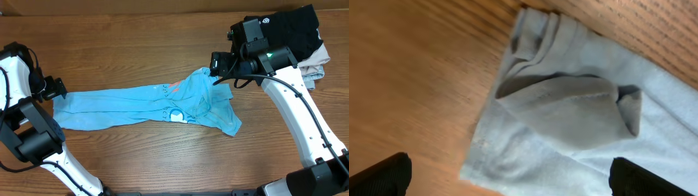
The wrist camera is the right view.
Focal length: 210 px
Q: What is the distance that the fingertips are from the T-shirt located at (575, 122), in millimetres? Roughly is fine.
A: It measures 64 mm.
